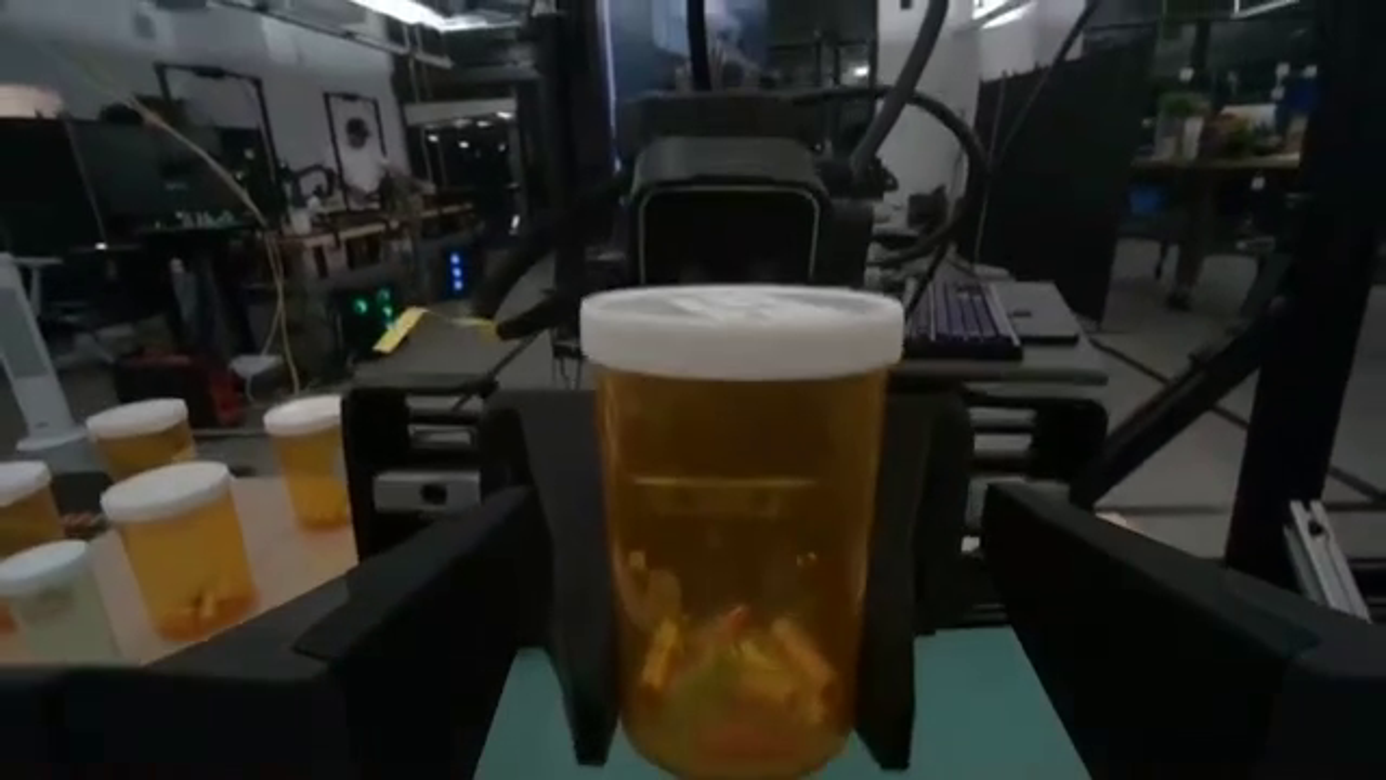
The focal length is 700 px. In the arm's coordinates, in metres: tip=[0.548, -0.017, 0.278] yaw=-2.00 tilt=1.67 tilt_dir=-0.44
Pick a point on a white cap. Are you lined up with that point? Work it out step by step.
White cap: pixel (739, 334)
Going straight down, the gripper lands at: (763, 518)
Gap right in the picture ~ -0.003 m
Gap up in the picture ~ -0.019 m (as if seen from straight overhead; perspective puts the point's pixel above the landing spot)
Picture right, in the arm's axes = (cos(yaw), sin(yaw)) = (cos(-2.00), sin(-2.00)) = (-0.416, -0.909)
Picture up, in the arm's axes = (-sin(yaw), cos(yaw)) = (0.909, -0.416)
Move = gap right * picture right + gap up * picture up = -0.003 * (-0.416, -0.909) + (-0.019) * (0.909, -0.416) = (-0.016, 0.011) m
Goal = tip + move = (0.548, -0.017) + (-0.016, 0.011) = (0.532, -0.006) m
Length of the move = sqrt((-0.016)**2 + 0.011**2) = 0.019 m
Lined up (within 0.02 m)? 0.019 < 0.02, so yes
